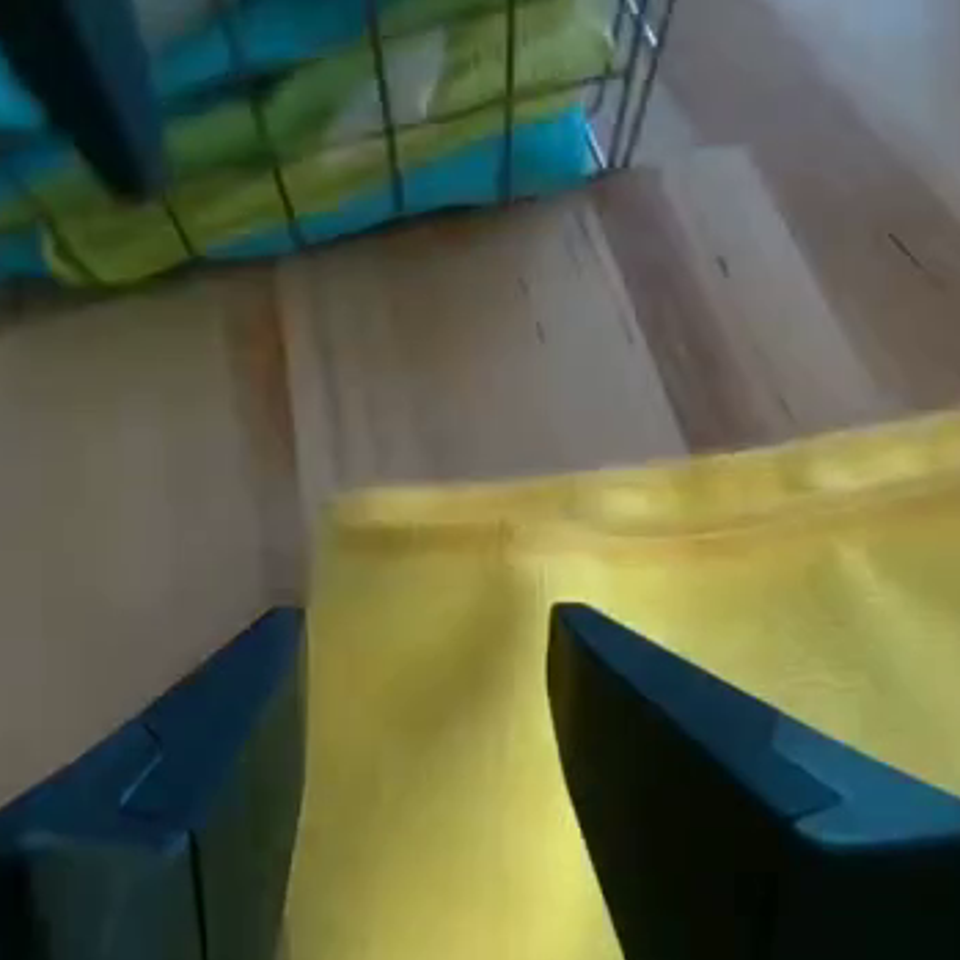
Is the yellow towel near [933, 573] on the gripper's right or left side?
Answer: right
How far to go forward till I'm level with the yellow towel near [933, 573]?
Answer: 5.6 cm
